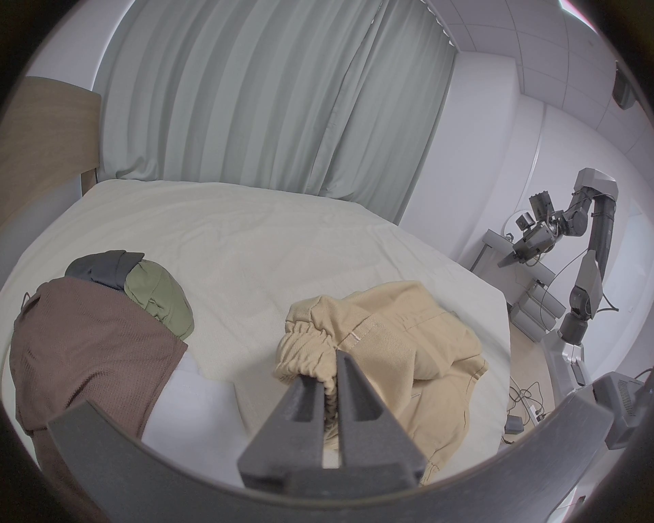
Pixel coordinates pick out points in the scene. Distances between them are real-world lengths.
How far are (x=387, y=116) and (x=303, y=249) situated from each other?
1.543 meters

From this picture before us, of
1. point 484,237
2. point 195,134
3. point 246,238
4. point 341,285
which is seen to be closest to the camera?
point 341,285

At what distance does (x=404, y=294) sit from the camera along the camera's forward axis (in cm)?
31.2

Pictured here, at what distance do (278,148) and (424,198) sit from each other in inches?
69.28

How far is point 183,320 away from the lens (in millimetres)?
188

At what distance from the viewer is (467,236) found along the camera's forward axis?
185.5cm

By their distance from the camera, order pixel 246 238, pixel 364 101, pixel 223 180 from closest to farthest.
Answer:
pixel 246 238
pixel 223 180
pixel 364 101

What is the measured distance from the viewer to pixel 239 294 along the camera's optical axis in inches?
10.99

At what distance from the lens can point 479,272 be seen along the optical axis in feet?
6.221

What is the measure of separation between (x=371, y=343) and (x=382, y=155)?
5.846 ft

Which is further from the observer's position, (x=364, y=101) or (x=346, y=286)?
(x=364, y=101)

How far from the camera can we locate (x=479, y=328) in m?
0.404

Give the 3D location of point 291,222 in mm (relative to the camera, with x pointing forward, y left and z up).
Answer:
(645, 133, 147)

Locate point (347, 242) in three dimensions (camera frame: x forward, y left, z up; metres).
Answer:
(0.634, -0.074, 0.068)

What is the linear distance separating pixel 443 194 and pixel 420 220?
0.425 meters

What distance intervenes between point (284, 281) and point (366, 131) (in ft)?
4.839

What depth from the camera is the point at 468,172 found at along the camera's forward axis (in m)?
1.573

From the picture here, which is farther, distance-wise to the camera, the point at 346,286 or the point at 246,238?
the point at 246,238

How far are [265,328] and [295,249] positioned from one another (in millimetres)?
263

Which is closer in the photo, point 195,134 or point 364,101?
point 195,134

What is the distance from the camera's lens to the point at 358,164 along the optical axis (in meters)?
1.382

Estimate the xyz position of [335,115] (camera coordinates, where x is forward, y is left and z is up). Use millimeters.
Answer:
(1026, -56, 1034)

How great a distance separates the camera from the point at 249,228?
49.9 cm
